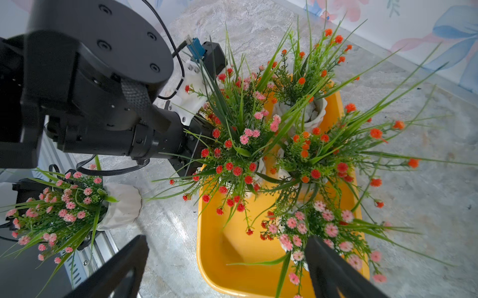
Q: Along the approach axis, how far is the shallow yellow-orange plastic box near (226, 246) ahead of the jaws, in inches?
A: 6.1 inches
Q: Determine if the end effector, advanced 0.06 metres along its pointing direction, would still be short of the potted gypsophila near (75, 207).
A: Yes
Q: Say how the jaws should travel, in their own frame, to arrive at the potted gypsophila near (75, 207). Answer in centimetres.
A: Left by 26.0 centimetres, down by 12.1 centimetres and forward by 14.7 centimetres
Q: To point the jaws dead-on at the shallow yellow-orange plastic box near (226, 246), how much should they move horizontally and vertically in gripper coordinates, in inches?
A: Left by 0.2 inches and down by 8.9 inches
